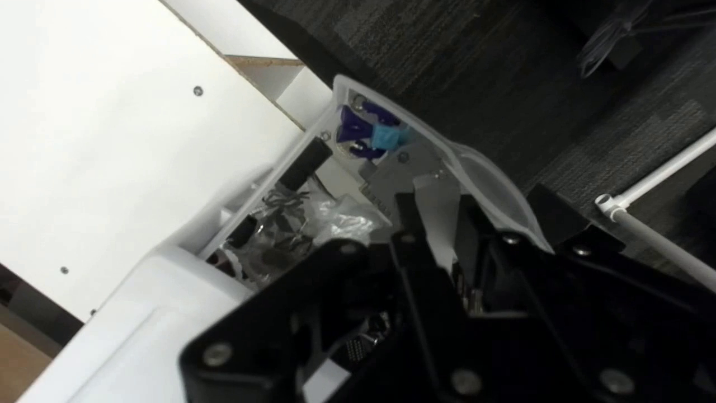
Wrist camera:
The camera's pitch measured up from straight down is 19 degrees.
